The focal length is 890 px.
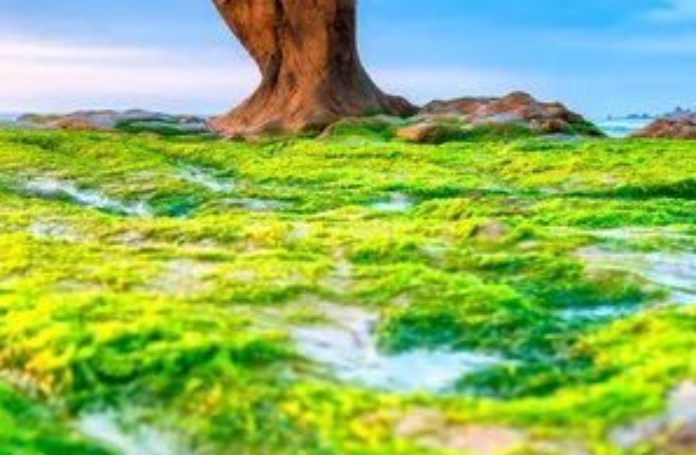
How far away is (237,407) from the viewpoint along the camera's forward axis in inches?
115

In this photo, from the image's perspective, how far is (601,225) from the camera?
7601 millimetres

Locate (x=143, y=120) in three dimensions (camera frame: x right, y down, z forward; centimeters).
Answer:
(-803, -423, 3426)

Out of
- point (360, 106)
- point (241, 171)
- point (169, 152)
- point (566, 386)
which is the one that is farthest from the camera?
point (360, 106)

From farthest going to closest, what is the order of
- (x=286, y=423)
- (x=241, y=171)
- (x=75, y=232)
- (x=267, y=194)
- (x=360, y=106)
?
(x=360, y=106) > (x=241, y=171) > (x=267, y=194) > (x=75, y=232) > (x=286, y=423)

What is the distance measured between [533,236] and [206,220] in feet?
8.12

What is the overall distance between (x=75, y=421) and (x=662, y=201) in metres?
7.56

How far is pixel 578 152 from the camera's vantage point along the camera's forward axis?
653 inches

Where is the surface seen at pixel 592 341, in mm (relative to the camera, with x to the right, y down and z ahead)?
(979, 461, 3845)

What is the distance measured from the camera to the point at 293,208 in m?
8.90

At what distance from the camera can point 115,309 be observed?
3877 millimetres

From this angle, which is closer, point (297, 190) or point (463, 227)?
point (463, 227)

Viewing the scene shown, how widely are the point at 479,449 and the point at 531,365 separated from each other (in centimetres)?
102

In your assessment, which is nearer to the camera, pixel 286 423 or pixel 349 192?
pixel 286 423

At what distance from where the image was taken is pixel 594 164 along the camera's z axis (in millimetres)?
13893

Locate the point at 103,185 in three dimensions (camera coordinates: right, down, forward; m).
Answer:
(-3.12, -0.53, 11.11)

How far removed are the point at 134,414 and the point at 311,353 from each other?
33.8 inches

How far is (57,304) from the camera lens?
3885 mm

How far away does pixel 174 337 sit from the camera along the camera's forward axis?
3491mm

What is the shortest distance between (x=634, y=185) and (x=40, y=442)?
931 cm

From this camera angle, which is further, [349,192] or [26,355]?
[349,192]

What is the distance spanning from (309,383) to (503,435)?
2.32 feet

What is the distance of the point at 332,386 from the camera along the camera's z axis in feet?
10.3
